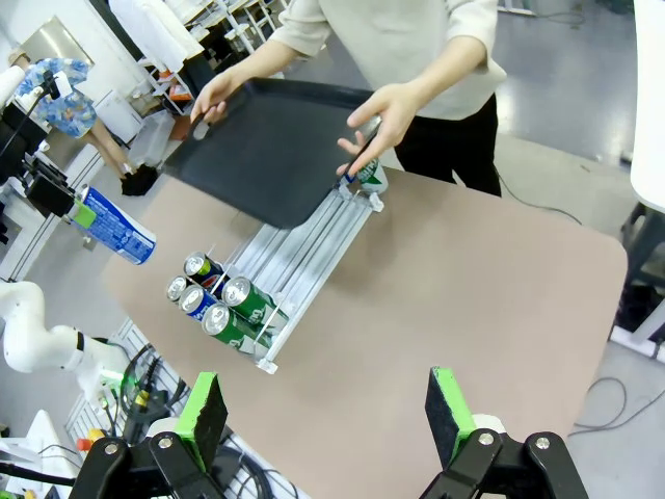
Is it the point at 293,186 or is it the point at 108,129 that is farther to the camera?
the point at 108,129

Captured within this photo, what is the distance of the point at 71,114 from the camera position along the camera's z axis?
2217 millimetres

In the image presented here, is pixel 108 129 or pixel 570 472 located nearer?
pixel 570 472

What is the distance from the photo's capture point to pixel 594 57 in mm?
1873

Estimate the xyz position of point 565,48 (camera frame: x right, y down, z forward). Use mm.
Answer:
(1632, -1480, 2006)

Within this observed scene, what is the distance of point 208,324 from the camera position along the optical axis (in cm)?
55.2

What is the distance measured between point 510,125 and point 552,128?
0.239 m

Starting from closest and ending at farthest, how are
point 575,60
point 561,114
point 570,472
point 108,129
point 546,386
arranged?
point 570,472, point 546,386, point 561,114, point 575,60, point 108,129

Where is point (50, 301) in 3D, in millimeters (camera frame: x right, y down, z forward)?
(-2666, 403, 2853)

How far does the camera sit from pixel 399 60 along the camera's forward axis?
70.0 cm

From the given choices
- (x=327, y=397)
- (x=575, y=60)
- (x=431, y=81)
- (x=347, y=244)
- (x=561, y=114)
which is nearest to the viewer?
(x=431, y=81)

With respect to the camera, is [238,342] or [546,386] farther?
[238,342]

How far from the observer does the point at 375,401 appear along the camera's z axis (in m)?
0.544

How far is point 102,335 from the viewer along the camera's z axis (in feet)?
7.546

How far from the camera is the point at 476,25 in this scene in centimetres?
53.6

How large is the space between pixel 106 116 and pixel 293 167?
147.10 inches

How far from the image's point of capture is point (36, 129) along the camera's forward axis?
30.3 cm

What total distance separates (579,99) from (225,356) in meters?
2.265

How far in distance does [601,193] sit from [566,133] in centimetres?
42.8

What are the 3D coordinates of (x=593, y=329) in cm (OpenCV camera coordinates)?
(38.9, 10.4, 46.5)

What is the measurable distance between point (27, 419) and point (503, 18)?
5.157 meters

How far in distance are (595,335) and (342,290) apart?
0.430 m

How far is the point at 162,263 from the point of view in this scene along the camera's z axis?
0.906m
